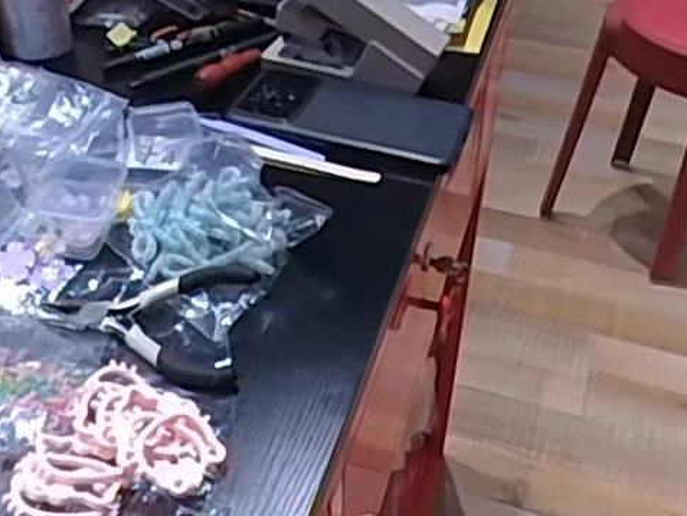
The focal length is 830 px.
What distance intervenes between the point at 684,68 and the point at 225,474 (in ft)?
3.662

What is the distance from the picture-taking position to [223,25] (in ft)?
2.220

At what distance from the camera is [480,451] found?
1249mm

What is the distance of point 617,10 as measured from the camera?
1.309m

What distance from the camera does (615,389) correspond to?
133.8 cm

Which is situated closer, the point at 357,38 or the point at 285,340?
the point at 285,340

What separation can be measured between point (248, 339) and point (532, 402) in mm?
985

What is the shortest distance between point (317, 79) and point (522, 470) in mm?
819

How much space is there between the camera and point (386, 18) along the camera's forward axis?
561 mm

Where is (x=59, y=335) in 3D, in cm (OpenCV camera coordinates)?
(-14.4, 3.9, 41.7)

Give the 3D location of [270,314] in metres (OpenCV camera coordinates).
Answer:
(-0.040, 0.031, 0.449)

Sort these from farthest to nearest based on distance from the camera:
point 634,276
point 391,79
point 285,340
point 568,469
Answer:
point 634,276
point 568,469
point 391,79
point 285,340

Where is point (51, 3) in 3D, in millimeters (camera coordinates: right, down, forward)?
(-219, -191, 615)

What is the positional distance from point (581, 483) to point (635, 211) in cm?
61.8

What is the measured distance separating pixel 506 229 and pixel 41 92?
3.808ft

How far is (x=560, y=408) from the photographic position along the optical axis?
1.328m

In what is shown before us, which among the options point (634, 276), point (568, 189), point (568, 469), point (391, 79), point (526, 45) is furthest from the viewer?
point (526, 45)

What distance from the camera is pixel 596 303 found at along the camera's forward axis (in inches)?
57.60

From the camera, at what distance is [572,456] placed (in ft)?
4.075

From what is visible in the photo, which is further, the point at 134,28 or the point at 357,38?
the point at 134,28

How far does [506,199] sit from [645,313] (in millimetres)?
490

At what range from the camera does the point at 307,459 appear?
373mm

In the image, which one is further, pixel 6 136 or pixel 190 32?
pixel 190 32
